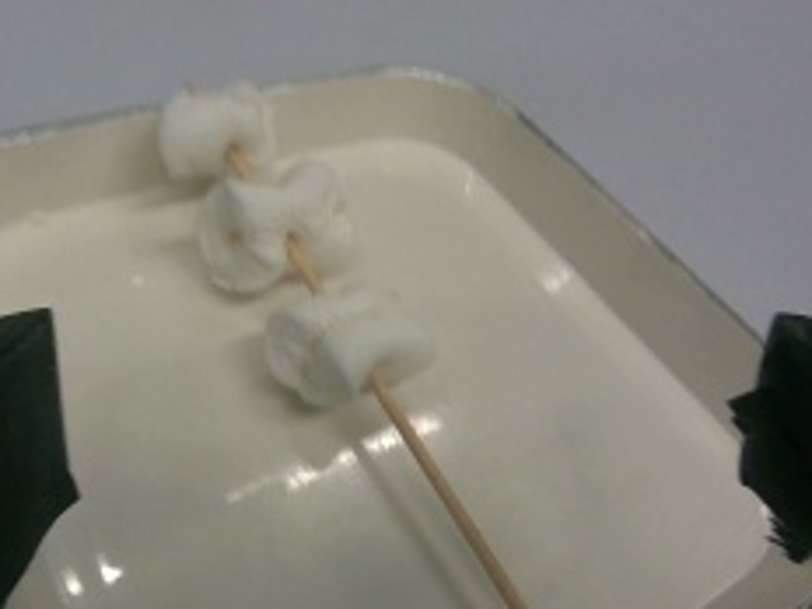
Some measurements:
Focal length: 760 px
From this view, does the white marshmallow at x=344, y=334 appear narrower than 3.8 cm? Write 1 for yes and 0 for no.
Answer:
1
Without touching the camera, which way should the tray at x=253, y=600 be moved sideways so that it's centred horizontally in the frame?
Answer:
Right
